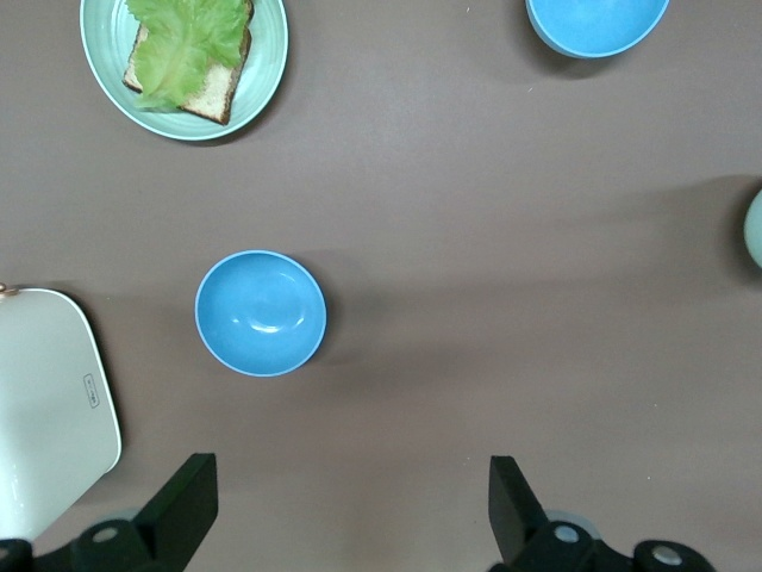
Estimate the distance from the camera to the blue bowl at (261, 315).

50.9 centimetres

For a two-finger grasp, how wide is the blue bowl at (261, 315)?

13.4 centimetres

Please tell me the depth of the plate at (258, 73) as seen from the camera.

46.7 centimetres

